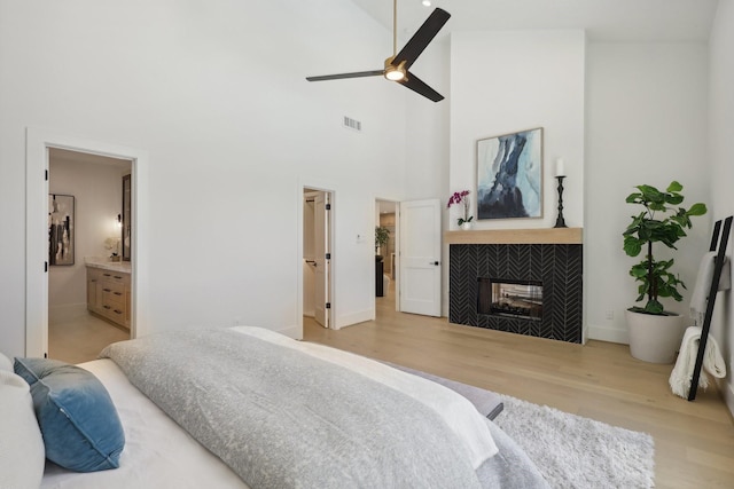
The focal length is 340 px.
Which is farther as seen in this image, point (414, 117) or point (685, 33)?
point (414, 117)

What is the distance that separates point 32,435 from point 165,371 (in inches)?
21.9

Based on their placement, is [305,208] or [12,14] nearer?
[12,14]

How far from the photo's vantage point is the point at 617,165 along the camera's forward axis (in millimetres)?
4359

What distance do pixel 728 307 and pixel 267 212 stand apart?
4.39m

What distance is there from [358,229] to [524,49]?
3.40 meters

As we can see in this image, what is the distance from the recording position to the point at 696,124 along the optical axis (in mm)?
3941

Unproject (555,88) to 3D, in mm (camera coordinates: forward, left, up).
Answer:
(4516, -2470, 2042)

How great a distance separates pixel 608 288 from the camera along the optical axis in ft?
14.6

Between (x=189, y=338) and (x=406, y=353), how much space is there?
8.53ft

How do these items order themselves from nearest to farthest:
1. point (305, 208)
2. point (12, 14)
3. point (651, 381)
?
point (12, 14), point (651, 381), point (305, 208)

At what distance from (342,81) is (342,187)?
153 centimetres

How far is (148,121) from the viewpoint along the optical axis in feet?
10.5

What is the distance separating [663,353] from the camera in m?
3.58

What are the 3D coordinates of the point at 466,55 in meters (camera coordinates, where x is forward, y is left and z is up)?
(5.16, -1.48, 2.83)

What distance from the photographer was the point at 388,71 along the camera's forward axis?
2705 millimetres

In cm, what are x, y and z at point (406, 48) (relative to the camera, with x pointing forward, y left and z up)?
(256, -29, 145)

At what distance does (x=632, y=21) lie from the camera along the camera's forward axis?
3.92 metres

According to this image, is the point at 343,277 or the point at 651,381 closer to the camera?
the point at 651,381

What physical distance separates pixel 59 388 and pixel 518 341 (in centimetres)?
447

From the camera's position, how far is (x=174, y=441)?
1106 mm

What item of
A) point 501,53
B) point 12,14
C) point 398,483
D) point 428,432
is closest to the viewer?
point 398,483

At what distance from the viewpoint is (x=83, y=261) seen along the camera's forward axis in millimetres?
5980
